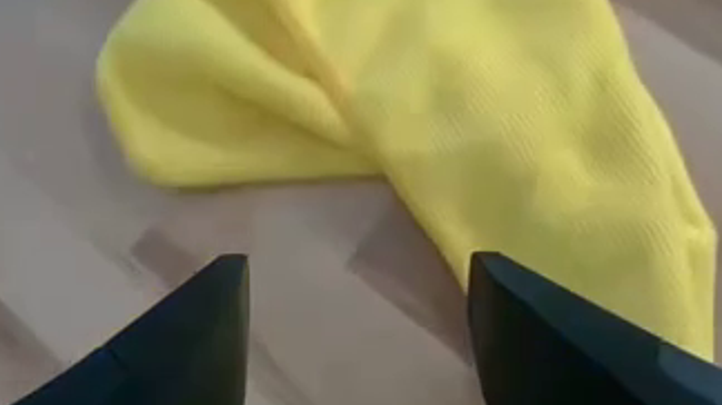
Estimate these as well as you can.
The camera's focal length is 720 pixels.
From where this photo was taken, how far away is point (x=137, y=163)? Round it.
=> 25 centimeters
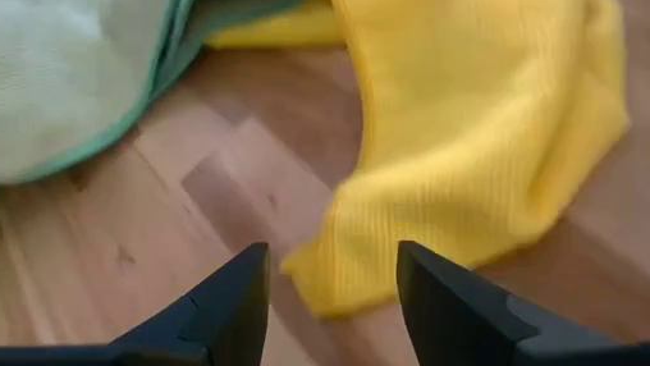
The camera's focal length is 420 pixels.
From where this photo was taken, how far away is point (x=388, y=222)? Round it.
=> 13 centimeters
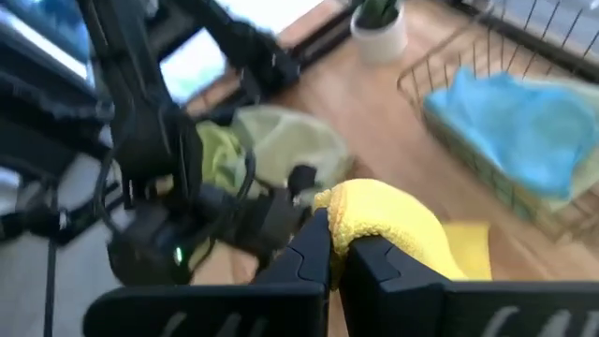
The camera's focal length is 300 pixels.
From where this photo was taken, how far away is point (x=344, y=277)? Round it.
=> 9 centimeters
